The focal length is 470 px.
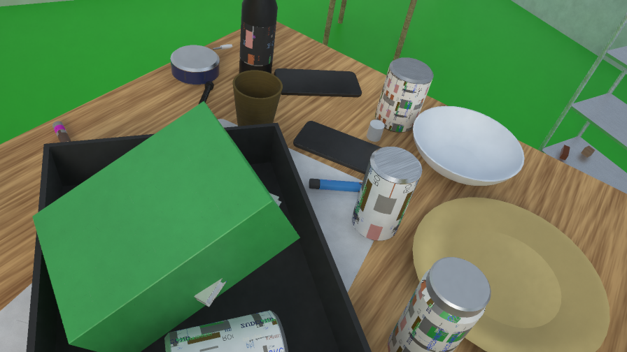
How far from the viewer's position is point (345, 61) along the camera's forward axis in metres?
0.97

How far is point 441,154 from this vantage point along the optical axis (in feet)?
2.62

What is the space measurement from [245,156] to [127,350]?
0.32 metres

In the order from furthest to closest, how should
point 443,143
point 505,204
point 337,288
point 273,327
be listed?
point 443,143 > point 505,204 > point 337,288 > point 273,327

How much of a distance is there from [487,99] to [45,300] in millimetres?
2352

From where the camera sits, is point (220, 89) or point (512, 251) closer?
point (512, 251)

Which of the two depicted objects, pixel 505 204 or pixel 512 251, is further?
pixel 505 204

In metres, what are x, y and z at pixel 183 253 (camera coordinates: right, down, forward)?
(-0.116, 0.070, 0.424)

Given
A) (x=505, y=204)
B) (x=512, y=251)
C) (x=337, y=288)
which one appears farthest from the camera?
(x=505, y=204)

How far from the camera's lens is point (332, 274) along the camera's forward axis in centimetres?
51.8

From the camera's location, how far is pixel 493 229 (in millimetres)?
694

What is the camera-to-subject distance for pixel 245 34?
0.81 metres

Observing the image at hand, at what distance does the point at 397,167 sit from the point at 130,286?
0.33 meters

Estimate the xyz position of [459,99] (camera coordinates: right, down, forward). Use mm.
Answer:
(742, -390, 2410)

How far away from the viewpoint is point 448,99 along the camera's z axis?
239.6 centimetres

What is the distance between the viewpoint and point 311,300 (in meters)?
0.57

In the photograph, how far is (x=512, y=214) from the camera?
0.71m

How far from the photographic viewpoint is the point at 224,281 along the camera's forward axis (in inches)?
18.90

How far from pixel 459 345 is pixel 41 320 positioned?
0.45 m

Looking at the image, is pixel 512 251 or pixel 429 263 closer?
pixel 429 263

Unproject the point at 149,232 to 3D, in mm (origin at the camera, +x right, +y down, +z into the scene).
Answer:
(-154, 53, 444)

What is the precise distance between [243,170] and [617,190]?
685 millimetres

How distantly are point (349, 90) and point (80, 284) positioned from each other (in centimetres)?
59.1
